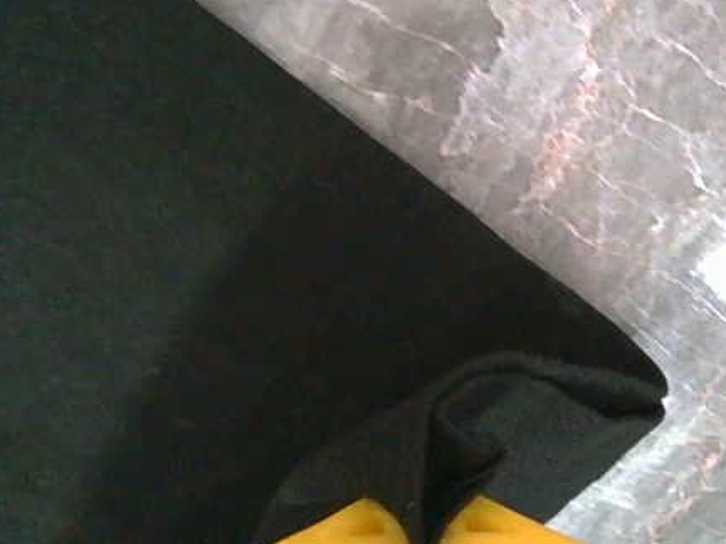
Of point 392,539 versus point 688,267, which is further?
point 688,267

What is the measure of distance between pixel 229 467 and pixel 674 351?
0.12m

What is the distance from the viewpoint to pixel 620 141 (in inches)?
5.57

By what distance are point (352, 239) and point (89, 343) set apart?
0.07m

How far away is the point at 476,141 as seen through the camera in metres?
0.14

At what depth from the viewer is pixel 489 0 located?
0.448 ft

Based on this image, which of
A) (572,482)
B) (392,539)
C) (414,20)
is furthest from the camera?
(572,482)

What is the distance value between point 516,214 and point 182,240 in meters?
0.08

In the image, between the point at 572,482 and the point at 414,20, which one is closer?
the point at 414,20

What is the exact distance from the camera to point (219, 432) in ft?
0.56

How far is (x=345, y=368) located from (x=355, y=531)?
83 mm

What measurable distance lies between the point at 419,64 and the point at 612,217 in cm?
5.6

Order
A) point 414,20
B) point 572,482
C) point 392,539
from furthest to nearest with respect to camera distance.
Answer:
point 572,482 > point 414,20 > point 392,539

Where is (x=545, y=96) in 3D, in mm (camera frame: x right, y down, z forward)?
(40, -38, 141)

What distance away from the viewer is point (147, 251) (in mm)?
160

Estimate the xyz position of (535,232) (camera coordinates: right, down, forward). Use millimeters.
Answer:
(40, -9, 150)

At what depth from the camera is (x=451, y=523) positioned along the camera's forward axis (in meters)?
0.08

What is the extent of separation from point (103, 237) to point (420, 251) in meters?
0.07

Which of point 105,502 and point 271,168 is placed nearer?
point 271,168

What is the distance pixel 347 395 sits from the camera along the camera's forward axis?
0.16 metres

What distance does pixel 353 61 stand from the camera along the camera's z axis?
14.4 centimetres

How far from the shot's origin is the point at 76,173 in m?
0.16

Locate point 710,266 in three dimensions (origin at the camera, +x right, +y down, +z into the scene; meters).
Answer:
(0.082, -0.001, 0.147)
